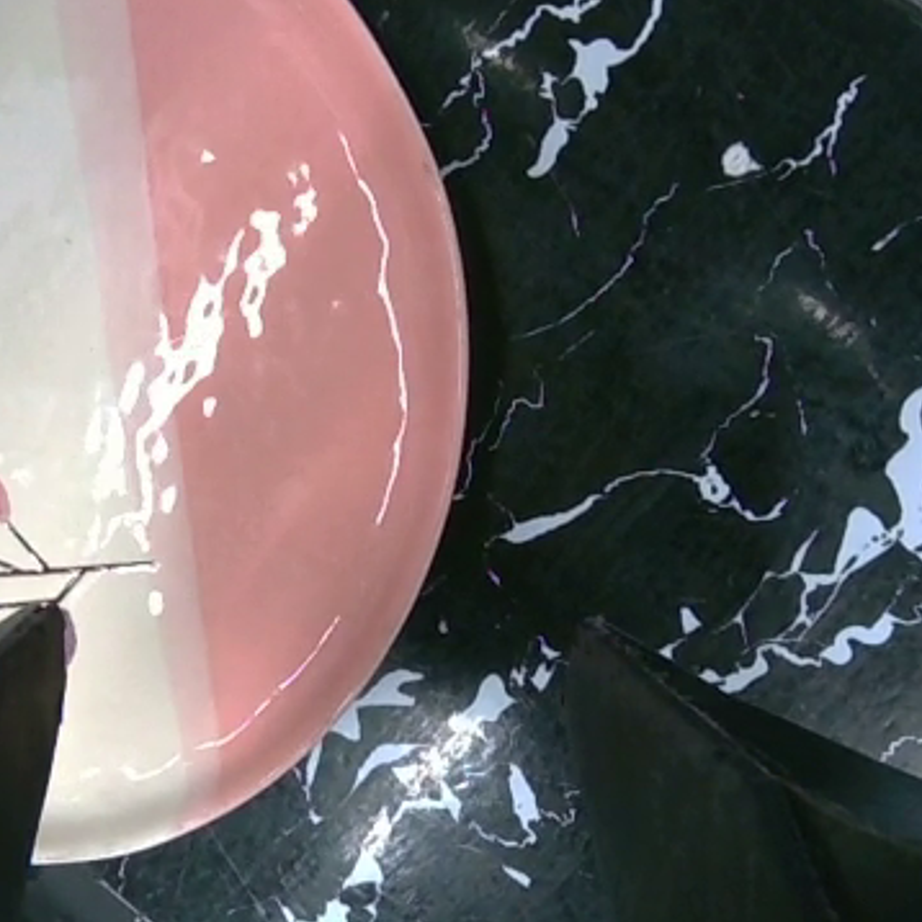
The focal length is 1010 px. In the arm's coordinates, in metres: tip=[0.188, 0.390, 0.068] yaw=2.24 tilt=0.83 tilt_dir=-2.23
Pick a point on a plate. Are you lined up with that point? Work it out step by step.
Plate: at (1, 248)
Where the gripper would land if lowered vertically: (369, 594)
Offset right in the picture ~ -0.075 m
Offset up in the picture ~ 0.068 m
Picture right, in the arm's axes = (cos(yaw), sin(yaw)) = (cos(2.24), sin(2.24)) = (-0.620, 0.784)
Picture up, in the arm's axes = (-sin(yaw), cos(yaw)) = (-0.784, -0.620)
Move = offset right * picture right + offset up * picture up = -0.075 * (-0.620, 0.784) + 0.068 * (-0.784, -0.620) = (-0.007, -0.101) m
Target = tip + move = (0.188, 0.390) + (-0.007, -0.101) = (0.181, 0.289) m
Distance to move = sqrt((-0.007)**2 + (-0.101)**2) = 0.101 m
Lined up (within 0.02 m)? 0.101 >= 0.02, so no
